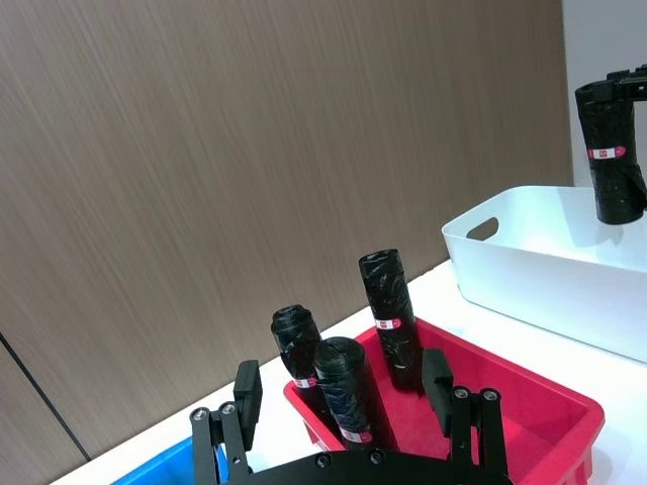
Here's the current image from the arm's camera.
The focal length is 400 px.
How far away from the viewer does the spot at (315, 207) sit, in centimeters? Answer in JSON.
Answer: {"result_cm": 59.6}
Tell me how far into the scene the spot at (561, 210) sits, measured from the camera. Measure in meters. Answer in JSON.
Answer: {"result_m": 0.600}
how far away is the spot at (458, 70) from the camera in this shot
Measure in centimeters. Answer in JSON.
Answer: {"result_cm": 66.5}
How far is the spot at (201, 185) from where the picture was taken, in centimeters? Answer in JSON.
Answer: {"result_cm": 51.8}
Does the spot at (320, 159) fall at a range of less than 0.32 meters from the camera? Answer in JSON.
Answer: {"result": false}
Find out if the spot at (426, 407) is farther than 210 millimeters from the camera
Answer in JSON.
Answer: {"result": true}
